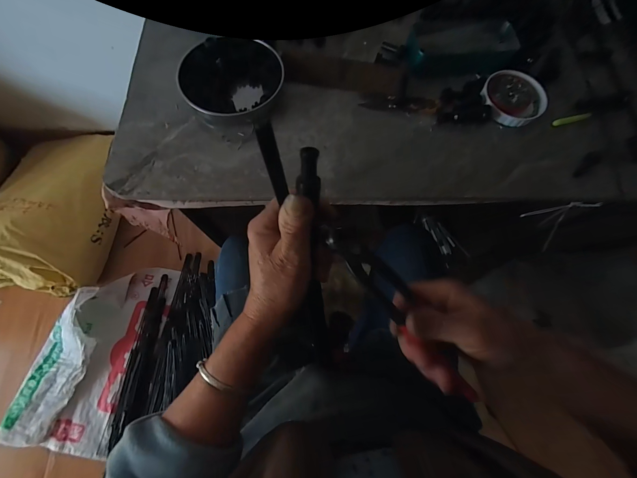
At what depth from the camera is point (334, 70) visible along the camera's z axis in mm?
394

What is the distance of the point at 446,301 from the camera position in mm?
238

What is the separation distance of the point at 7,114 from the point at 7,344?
3.040 ft

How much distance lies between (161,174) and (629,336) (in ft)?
3.591

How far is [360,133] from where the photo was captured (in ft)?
1.244

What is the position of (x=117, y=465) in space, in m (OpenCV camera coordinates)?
(-0.152, 0.171, 0.204)

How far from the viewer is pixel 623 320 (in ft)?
2.257

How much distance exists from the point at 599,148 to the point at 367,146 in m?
0.324

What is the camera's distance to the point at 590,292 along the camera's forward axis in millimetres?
752

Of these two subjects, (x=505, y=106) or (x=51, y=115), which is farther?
(x=51, y=115)

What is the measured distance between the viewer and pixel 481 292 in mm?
1021

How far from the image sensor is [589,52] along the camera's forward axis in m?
0.445

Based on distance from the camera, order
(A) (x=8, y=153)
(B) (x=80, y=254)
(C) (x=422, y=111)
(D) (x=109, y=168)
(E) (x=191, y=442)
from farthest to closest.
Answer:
1. (A) (x=8, y=153)
2. (B) (x=80, y=254)
3. (C) (x=422, y=111)
4. (D) (x=109, y=168)
5. (E) (x=191, y=442)

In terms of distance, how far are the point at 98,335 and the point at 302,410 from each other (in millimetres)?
1042

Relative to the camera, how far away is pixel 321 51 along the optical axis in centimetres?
42.5

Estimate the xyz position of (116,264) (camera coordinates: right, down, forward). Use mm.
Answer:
(-839, 107, 1120)

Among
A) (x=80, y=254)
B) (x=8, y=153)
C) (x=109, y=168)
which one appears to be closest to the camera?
(x=109, y=168)

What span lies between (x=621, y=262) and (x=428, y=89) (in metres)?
0.682

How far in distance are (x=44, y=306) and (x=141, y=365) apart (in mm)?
458

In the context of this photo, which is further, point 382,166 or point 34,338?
point 34,338

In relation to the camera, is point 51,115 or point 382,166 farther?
point 51,115

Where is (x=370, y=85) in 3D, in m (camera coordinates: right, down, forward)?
(0.076, -0.226, 0.397)

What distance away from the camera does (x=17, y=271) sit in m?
0.865
